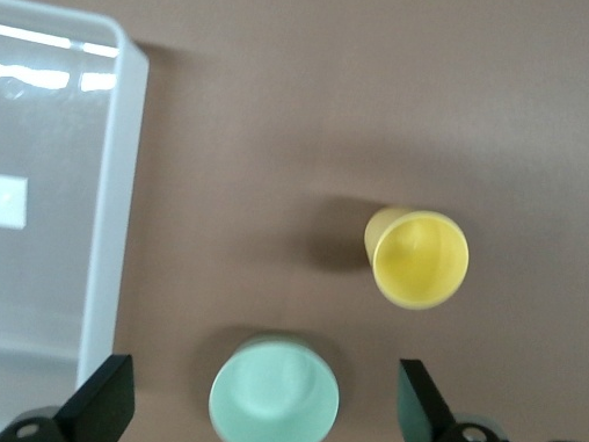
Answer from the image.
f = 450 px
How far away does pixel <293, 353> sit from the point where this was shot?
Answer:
45 centimeters
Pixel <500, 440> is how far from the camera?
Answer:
10 centimeters
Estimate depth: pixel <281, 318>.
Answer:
44 centimeters
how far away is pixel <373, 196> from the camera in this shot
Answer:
42 centimeters
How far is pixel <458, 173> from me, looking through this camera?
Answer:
42 centimeters
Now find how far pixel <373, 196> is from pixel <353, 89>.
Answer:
10 centimeters
